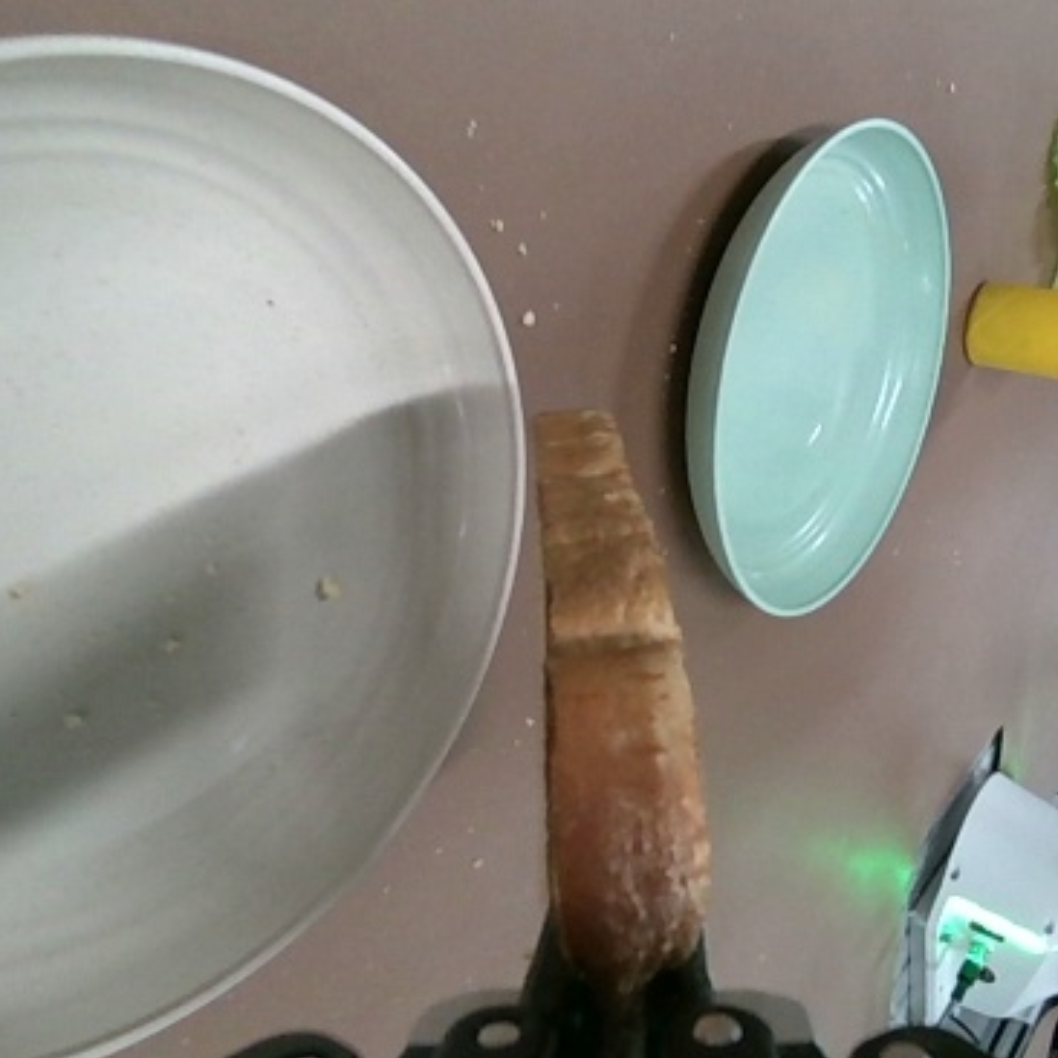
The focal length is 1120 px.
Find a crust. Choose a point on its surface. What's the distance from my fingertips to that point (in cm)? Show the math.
Where the fingertips would meet: pixel (627, 944), depth ≈ 16.4 cm
Crust: pixel (622, 735), depth ≈ 12.8 cm
Forward = object depth - fingertip depth = 12.8 - 16.4 = -3.6 cm
Right of the fingertips ≈ 0.2 cm
Down from the fingertips ≈ -3.8 cm
Total distance = sqrt(forward^2 + right^2 + down^2) = sqrt((-3.6)^2 + 0.2^2 + (-3.8)^2) = 5.2 cm
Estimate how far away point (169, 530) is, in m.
0.235
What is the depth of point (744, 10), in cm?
37.3
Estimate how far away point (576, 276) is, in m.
0.335
